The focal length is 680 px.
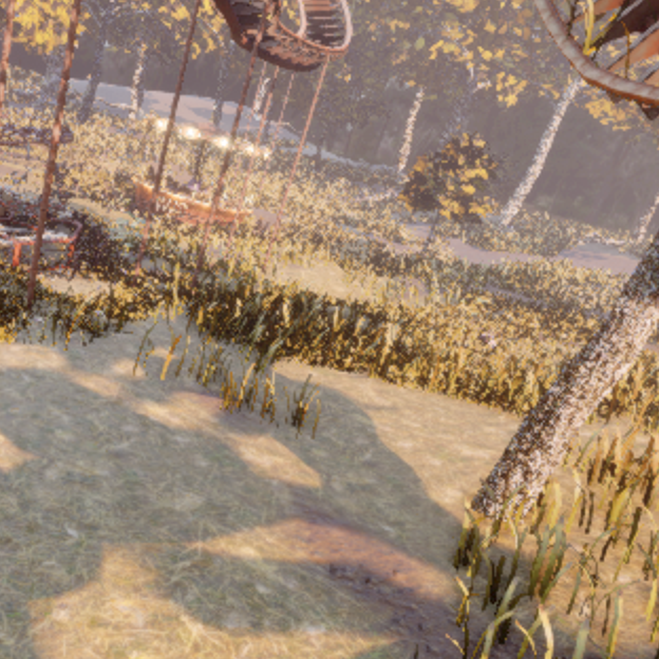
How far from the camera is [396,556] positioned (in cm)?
985

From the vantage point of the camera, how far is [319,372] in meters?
18.2

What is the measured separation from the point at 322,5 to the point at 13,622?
119 ft

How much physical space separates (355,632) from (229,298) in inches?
553

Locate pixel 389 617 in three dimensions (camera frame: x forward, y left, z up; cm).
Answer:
(834, -73, -364)

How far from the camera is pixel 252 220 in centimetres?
4782

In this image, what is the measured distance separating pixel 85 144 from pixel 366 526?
2191 inches

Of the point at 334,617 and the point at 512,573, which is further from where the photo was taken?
the point at 512,573

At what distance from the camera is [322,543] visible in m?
9.70

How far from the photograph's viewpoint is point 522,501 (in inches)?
431

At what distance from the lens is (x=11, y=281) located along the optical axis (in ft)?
55.5

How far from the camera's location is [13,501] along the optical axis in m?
8.06

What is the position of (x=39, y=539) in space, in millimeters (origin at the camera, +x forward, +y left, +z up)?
(7525, 3552, -2575)

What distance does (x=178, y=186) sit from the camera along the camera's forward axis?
46.7 meters

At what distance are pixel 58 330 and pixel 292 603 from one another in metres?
9.29

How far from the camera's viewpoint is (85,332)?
1508 cm

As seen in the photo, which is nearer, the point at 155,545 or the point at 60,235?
the point at 155,545

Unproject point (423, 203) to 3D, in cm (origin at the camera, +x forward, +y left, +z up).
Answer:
(4561, -528, 737)

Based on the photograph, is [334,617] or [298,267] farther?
[298,267]

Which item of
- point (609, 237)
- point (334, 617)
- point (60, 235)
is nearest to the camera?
point (334, 617)

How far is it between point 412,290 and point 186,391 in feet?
73.7

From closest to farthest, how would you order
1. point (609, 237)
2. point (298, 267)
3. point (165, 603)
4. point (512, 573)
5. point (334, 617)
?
point (165, 603) < point (334, 617) < point (512, 573) < point (298, 267) < point (609, 237)

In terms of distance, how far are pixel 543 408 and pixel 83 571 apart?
739 cm
